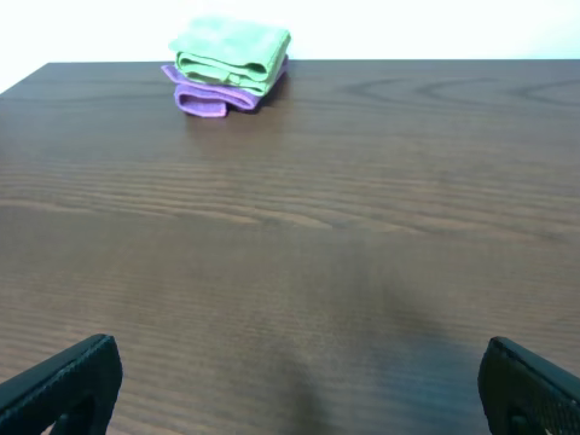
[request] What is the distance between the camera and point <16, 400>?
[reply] Around 64 mm
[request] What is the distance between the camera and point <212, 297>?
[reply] Around 283 mm
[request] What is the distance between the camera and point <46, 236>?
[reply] Around 346 mm
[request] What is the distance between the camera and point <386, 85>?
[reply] Around 508 mm
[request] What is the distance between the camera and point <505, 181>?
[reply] Around 349 mm
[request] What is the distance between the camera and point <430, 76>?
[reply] Around 516 mm
